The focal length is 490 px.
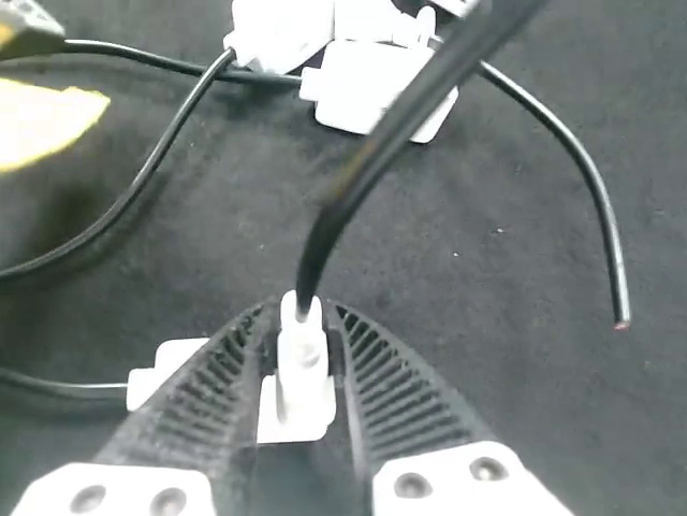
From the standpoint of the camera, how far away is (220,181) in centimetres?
17.8

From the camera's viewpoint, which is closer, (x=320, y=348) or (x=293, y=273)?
(x=320, y=348)

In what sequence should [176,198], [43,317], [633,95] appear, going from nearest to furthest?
[43,317], [176,198], [633,95]

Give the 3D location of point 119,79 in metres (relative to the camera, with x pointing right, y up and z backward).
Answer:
(-0.081, 0.064, -0.182)

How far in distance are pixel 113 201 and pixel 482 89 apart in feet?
0.53

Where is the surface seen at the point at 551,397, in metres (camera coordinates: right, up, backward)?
(0.079, -0.054, -0.181)

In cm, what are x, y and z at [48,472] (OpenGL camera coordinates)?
(-8.3, -6.4, -14.0)

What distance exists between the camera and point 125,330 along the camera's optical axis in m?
0.16

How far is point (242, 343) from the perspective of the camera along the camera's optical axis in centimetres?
11.2

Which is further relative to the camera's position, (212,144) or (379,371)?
(212,144)

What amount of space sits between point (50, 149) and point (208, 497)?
0.327 feet

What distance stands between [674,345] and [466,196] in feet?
0.34

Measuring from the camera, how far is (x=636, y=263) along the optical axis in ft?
0.68

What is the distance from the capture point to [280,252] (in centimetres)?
17.5

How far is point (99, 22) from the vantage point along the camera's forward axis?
188 mm

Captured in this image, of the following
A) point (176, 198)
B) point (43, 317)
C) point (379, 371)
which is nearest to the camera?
point (379, 371)

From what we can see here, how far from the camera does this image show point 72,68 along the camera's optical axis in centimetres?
18.0

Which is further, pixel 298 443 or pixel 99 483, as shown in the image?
pixel 298 443

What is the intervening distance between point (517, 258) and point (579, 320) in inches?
1.33

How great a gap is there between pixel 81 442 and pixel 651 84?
0.943 ft

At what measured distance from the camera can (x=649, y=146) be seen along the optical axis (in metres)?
0.23

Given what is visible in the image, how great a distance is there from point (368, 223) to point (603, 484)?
0.13 m

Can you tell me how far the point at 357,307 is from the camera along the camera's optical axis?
174 mm
